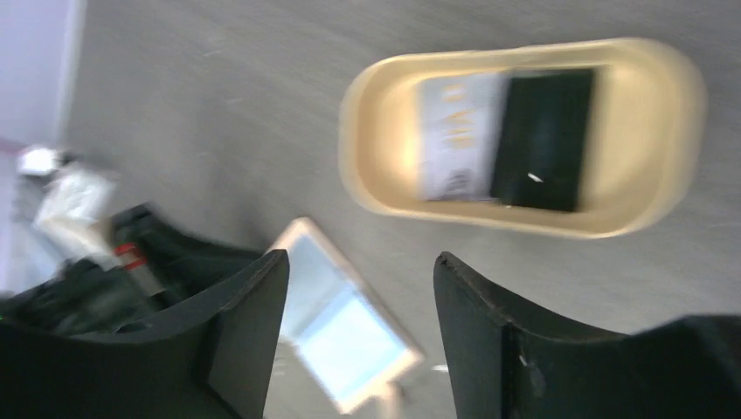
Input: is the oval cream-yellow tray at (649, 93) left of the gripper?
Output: no
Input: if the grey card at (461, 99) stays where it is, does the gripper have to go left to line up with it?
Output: no
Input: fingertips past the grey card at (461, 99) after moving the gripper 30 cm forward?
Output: yes
